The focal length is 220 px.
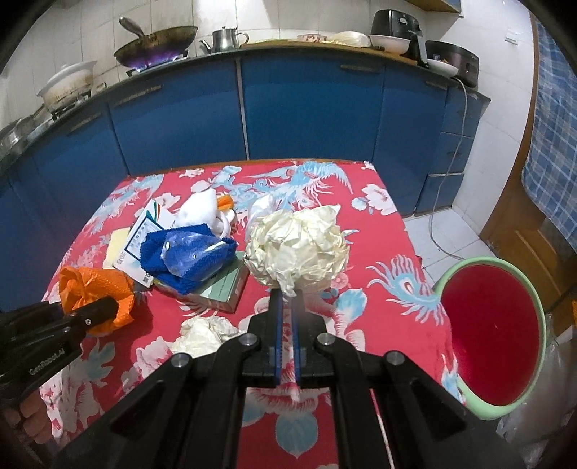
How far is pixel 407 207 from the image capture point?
1.027 meters

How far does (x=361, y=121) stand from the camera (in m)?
0.641

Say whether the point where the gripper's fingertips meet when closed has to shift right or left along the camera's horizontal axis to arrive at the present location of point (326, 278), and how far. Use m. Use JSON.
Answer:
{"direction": "right", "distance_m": 0.020}

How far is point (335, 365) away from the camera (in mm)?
65

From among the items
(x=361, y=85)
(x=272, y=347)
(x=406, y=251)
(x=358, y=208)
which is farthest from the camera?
(x=361, y=85)

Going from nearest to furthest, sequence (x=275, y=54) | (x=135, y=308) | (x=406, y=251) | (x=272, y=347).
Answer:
1. (x=272, y=347)
2. (x=135, y=308)
3. (x=406, y=251)
4. (x=275, y=54)

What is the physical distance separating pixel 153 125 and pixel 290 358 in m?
0.631

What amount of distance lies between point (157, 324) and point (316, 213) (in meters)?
0.187

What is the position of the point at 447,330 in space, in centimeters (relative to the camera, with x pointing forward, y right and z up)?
(15.8, 15.4, -8.8)

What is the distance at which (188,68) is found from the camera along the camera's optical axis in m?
0.397

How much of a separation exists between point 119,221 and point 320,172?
14.28 inches

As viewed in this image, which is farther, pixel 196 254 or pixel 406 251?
pixel 406 251

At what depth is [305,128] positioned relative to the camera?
618mm

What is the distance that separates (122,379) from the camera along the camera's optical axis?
0.444 ft

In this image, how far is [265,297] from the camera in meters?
0.203

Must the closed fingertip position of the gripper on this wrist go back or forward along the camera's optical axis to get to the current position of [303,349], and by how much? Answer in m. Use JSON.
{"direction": "back", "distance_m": 0.054}

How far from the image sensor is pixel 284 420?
4.86 inches

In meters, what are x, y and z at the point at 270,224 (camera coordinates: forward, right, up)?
(0.115, -0.009, 0.007)

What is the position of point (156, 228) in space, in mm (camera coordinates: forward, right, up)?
(215, -145, 12)

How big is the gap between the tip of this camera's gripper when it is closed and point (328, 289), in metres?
0.085

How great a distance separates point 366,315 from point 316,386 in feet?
0.436

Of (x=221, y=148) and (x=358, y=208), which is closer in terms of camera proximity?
(x=358, y=208)

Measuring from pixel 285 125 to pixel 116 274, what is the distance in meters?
0.594

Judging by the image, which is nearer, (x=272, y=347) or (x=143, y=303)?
(x=272, y=347)

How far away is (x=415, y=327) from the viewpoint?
16.7 cm

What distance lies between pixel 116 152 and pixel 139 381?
62.2 cm

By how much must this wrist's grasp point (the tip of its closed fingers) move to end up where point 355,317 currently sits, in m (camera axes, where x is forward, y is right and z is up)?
(0.053, 0.059, -0.034)
